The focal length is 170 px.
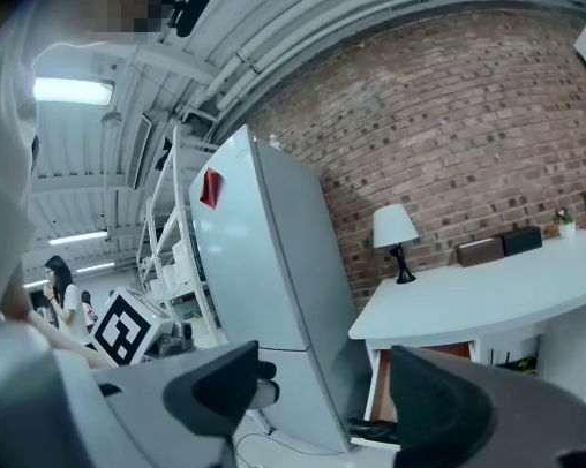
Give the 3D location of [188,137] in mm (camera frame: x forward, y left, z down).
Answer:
(1702, 1139, -1049)

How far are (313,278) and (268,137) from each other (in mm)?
1244

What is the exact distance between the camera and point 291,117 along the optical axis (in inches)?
48.93

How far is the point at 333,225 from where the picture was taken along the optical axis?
1.05 m

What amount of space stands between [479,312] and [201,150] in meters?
1.59

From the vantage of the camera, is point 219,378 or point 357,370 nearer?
point 219,378

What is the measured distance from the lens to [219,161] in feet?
2.26

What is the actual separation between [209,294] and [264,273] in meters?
0.48

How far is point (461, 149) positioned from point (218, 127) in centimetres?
218.6

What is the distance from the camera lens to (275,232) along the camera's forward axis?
1.866 ft

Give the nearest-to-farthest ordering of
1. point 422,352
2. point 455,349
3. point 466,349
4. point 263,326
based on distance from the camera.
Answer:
point 422,352 < point 466,349 < point 455,349 < point 263,326

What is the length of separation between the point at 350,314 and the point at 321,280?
0.33 metres

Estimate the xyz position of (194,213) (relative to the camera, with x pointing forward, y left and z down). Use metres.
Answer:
(0.840, 0.492, -0.108)

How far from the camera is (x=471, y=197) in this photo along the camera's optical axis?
58.9 centimetres

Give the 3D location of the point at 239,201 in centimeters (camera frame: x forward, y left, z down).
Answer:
(62.1, 19.1, -11.8)

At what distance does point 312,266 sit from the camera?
68.0cm

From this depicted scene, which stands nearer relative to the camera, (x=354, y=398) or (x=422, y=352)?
(x=422, y=352)

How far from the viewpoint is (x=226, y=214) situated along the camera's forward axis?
668 mm

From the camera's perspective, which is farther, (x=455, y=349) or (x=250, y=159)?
(x=250, y=159)

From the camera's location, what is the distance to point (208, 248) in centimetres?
77.0

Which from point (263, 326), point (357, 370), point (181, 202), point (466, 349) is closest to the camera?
point (466, 349)

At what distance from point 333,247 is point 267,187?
50.2 cm

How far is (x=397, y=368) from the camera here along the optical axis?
2.33 inches
